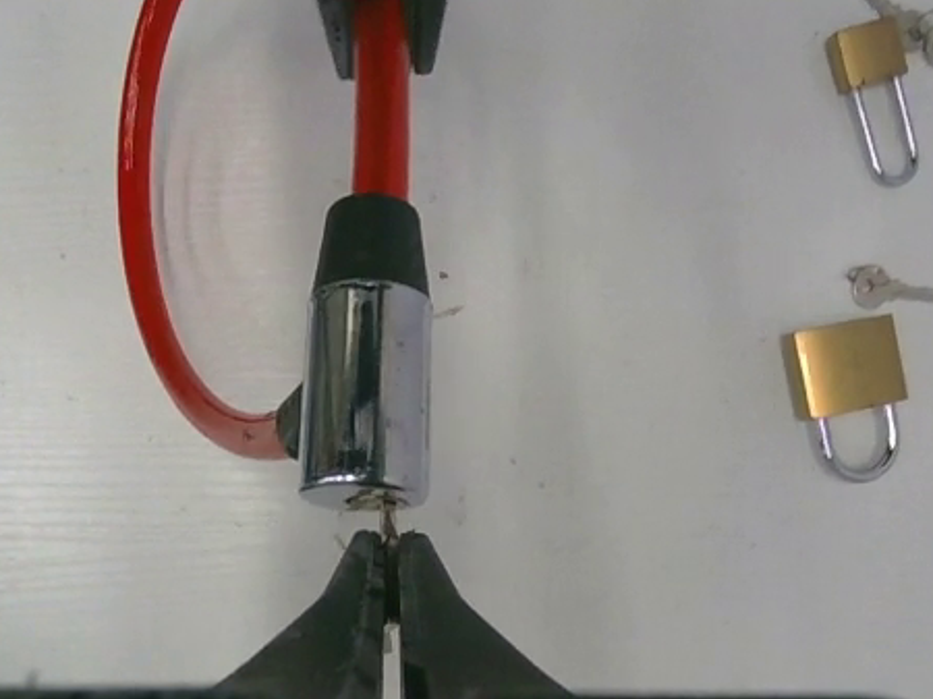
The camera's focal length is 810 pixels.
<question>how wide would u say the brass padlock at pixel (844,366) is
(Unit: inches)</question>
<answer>I'd estimate 2.0 in.</answer>
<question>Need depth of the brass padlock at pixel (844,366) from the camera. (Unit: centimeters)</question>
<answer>Somewhere near 35.2 cm.</answer>
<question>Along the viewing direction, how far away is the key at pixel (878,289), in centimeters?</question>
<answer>It's about 36.7 cm away.</answer>
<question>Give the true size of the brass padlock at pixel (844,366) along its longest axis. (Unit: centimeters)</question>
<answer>Probably 7.2 cm.</answer>
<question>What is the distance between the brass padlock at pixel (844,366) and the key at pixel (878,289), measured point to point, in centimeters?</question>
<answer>Best guess: 4.7 cm.</answer>
